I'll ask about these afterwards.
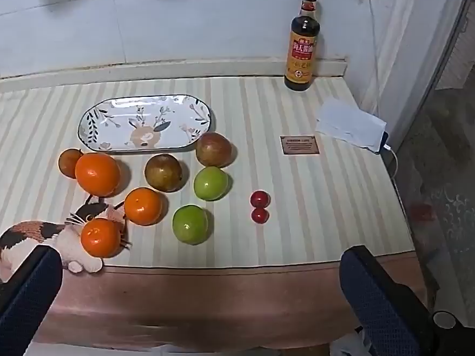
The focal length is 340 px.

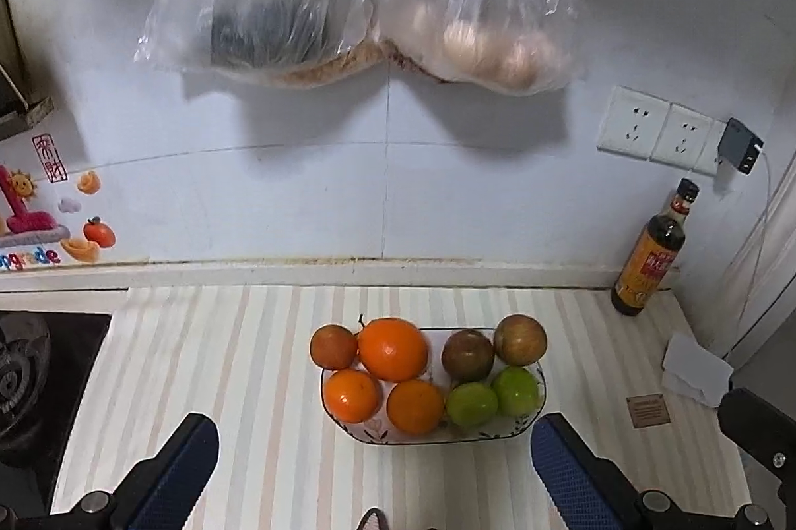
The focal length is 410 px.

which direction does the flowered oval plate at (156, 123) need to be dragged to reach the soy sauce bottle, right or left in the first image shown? Right
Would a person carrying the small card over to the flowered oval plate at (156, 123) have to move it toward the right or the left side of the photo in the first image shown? Left
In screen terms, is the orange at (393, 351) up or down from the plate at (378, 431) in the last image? Up
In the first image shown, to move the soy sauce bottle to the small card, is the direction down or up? Down
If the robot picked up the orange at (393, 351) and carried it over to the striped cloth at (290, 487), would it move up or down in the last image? Down
